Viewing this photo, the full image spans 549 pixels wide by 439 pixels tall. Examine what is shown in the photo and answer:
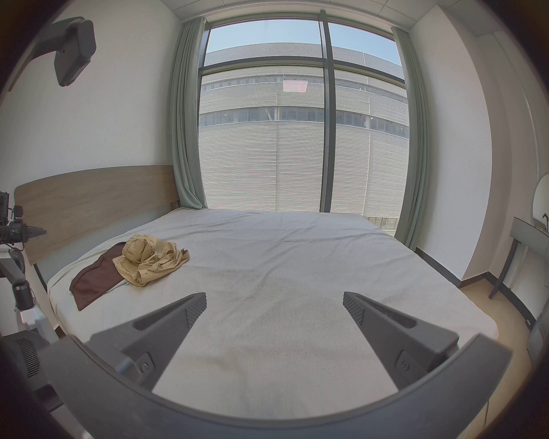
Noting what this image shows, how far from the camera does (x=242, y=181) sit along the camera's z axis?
4.961 ft

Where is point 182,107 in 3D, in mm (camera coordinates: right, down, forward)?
(-938, -1146, 1140)

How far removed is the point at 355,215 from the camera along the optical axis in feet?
4.383

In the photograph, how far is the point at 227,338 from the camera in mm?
290

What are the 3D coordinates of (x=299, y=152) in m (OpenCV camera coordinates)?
(0.260, -0.682, 1.415)

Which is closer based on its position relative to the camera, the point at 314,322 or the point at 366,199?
the point at 314,322

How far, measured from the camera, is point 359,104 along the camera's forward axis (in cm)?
113.3

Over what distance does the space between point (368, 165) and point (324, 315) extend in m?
1.494

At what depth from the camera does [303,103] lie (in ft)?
4.153

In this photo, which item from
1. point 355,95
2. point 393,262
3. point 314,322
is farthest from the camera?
point 355,95

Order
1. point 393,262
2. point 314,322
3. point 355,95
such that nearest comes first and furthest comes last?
point 314,322
point 393,262
point 355,95

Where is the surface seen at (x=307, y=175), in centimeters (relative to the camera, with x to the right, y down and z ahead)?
(34.8, -45.4, 148.0)

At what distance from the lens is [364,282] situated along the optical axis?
1.522 feet

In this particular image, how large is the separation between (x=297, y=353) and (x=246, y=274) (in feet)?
1.079

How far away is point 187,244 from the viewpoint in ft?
2.393

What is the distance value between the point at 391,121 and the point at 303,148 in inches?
40.75

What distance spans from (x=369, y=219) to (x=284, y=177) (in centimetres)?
103.0

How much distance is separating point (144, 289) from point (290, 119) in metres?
1.686

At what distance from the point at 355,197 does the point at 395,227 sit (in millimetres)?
659

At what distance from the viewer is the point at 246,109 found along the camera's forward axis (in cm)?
130.2

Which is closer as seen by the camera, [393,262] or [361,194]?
[393,262]

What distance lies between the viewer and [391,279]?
46.1cm
